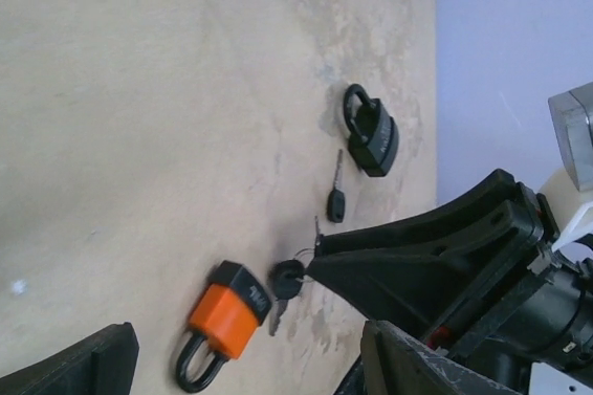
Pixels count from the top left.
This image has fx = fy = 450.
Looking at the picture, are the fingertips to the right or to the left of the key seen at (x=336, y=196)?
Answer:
Left.
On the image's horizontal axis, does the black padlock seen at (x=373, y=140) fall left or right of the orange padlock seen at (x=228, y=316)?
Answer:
Right.
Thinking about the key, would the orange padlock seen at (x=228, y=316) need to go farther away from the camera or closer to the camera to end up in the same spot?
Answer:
Farther.
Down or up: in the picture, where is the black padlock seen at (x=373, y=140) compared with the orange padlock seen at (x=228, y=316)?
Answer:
Up.
